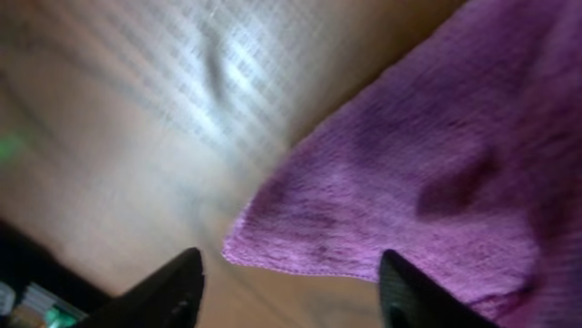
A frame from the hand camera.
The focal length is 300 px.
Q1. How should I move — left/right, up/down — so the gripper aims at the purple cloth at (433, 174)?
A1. 1.8 inches right, 1.1 inches up

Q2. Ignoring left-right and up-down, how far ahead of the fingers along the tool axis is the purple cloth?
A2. 0.5 inches

